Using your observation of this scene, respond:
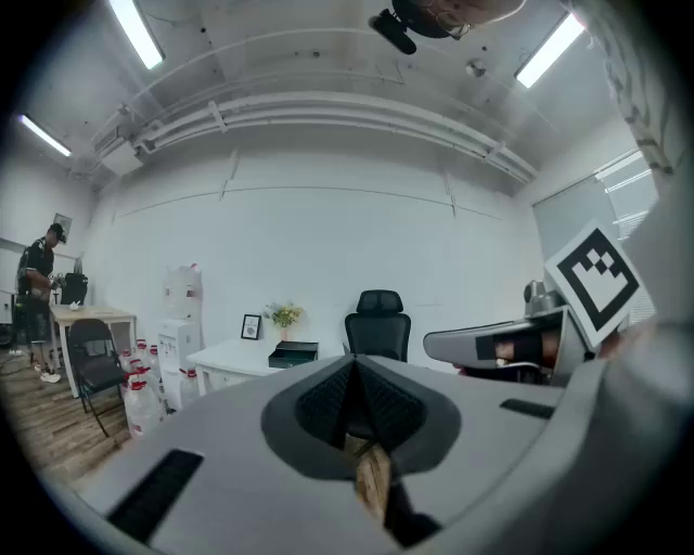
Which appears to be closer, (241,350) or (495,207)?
(241,350)

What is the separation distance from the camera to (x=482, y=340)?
97 mm

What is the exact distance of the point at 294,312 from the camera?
1.191 meters

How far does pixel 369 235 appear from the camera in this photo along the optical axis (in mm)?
1466

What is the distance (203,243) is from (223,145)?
135.6cm

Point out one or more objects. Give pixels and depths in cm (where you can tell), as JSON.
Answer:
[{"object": "white table", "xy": [232, 358], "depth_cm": 74.8}, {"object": "person", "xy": [37, 283]}, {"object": "dark green box", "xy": [293, 353], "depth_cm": 87.2}]

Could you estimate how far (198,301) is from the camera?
1.180m

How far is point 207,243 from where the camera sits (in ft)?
4.196

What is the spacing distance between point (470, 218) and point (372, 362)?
2237mm

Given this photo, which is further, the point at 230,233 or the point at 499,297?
the point at 499,297

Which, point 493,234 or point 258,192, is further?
point 493,234

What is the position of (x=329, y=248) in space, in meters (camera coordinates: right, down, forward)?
(-0.182, -0.223, 1.407)

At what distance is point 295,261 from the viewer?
4.456 feet

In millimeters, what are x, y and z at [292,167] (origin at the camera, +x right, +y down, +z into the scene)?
(-606, -1126, 1486)

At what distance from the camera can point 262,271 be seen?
1313 millimetres

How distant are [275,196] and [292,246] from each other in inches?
21.81

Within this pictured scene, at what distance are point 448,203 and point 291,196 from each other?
1722mm

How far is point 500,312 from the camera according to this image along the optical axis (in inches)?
59.89
